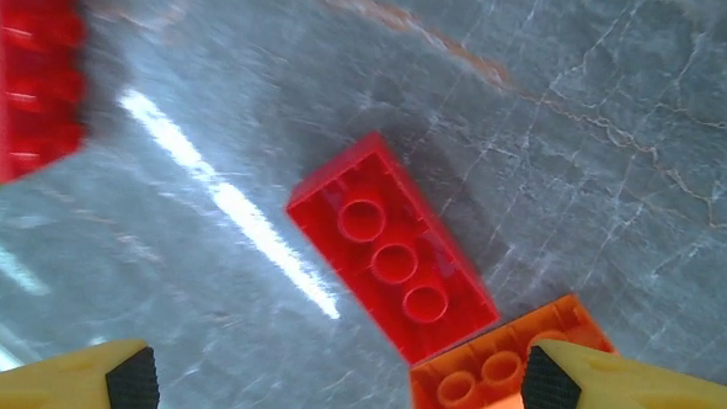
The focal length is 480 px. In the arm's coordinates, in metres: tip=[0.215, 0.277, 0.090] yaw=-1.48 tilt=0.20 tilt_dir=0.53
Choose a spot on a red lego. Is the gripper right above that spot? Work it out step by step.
Red lego: pixel (11, 31)
Going straight down, the gripper lands at: (354, 261)
Gap right in the picture: about -0.083 m
Gap up in the picture: about 0.063 m
Picture right, in the arm's axes = (cos(yaw), sin(yaw)) = (cos(-1.48), sin(-1.48)) = (0.091, -0.996)
Picture up, in the arm's axes = (-sin(yaw), cos(yaw)) = (0.996, 0.091)
Move = gap right * picture right + gap up * picture up = -0.083 * (0.091, -0.996) + 0.063 * (0.996, 0.091) = (0.055, 0.088) m
Goal = tip + move = (0.215, 0.277) + (0.055, 0.088) = (0.270, 0.365) m
Length of the move = sqrt(0.055^2 + 0.088^2) = 0.104 m
Lined up (within 0.02 m)? 0.104 >= 0.02, so no
